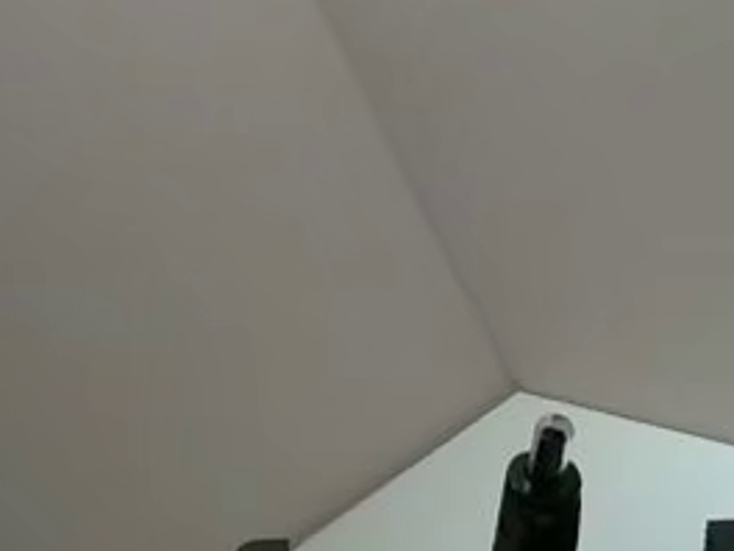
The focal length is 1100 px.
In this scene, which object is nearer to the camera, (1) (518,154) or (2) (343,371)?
(1) (518,154)

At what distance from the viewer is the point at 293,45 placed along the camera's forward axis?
0.87 meters

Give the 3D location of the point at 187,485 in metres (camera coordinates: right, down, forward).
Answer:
(-0.140, 0.166, 0.889)

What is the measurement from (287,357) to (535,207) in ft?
0.83

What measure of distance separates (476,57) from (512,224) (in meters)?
0.15

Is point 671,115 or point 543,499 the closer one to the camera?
point 543,499

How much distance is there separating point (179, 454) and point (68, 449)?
0.08 metres

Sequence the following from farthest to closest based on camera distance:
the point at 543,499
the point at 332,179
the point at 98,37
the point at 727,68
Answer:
1. the point at 332,179
2. the point at 98,37
3. the point at 727,68
4. the point at 543,499

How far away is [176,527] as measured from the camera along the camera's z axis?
891 millimetres

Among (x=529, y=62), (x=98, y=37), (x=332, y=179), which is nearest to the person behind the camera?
(x=529, y=62)

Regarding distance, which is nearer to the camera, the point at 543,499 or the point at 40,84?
the point at 543,499

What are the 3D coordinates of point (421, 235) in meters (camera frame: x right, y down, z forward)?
(0.048, -0.035, 0.939)

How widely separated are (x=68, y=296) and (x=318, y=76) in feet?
0.84

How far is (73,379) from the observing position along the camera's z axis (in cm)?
84.5

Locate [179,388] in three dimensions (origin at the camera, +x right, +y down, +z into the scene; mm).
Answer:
(-145, 88, 876)

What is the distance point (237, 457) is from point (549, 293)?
28.6cm

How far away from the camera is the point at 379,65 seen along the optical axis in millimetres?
861

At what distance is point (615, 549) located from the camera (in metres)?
0.68

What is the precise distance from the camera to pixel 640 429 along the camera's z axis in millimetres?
792

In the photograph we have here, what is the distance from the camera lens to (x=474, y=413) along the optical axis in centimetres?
97.8

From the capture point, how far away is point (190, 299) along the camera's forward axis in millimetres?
869

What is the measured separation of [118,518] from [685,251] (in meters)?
0.49

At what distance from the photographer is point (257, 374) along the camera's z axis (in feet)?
2.95
